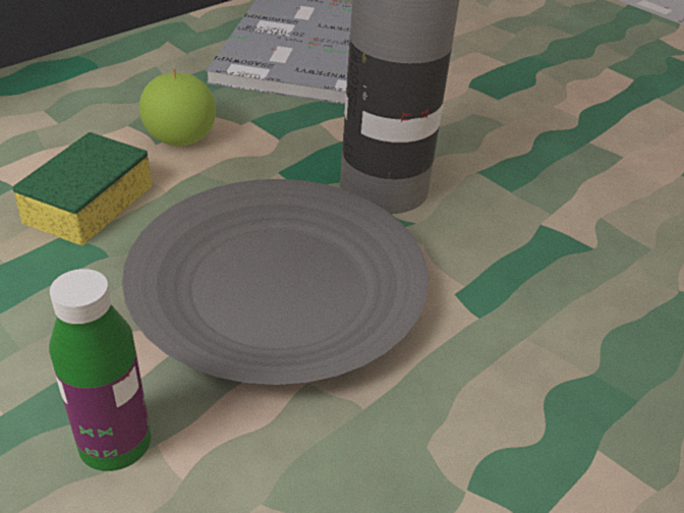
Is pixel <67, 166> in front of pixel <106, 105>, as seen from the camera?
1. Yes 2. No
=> 1
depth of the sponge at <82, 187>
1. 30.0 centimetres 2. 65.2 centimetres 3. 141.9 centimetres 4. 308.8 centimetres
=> 2
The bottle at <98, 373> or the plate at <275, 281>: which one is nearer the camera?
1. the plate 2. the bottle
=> 2
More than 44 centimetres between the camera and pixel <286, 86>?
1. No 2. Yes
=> 2
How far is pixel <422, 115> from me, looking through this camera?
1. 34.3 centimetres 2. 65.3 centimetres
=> 2
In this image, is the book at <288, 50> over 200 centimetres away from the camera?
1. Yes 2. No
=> 2
